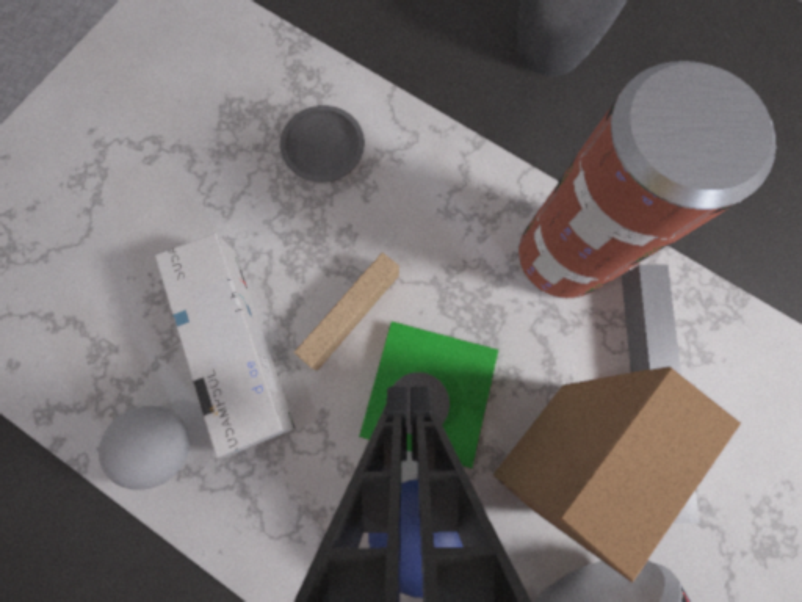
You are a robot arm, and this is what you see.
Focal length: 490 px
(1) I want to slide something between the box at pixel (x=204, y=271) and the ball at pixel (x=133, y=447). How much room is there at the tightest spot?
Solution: about 1.5 cm
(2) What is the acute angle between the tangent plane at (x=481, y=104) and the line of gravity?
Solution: about 90°
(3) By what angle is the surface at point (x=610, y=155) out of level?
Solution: about 89°
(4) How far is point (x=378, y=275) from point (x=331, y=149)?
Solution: about 9.2 cm
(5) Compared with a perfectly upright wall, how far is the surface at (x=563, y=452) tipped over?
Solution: about 0°
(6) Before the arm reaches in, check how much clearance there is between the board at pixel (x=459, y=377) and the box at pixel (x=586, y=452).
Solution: about 1.2 cm
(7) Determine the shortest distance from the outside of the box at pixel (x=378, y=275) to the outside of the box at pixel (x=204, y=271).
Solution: about 1.5 cm
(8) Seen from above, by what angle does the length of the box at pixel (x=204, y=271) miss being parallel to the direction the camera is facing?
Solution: about 24°
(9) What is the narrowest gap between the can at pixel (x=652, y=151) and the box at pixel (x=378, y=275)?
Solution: about 6.9 cm
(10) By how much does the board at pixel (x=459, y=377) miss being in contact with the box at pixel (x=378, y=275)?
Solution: about 1.4 cm
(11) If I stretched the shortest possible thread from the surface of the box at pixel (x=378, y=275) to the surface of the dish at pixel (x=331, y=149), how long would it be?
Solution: about 5.6 cm
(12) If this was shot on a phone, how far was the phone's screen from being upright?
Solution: about 77°
